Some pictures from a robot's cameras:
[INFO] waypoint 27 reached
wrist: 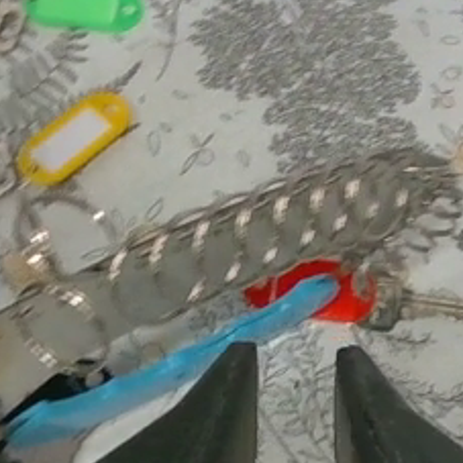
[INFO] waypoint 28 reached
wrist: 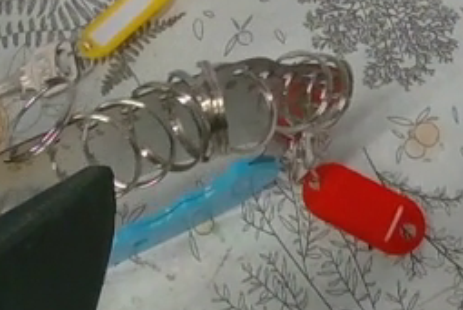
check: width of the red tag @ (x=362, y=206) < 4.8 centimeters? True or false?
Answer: True
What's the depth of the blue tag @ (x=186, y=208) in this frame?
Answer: 26.9 centimeters
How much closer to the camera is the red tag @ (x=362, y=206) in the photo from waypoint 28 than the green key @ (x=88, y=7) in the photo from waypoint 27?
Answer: 6.7 centimeters
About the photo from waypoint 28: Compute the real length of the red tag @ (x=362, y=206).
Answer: 5.0 centimeters
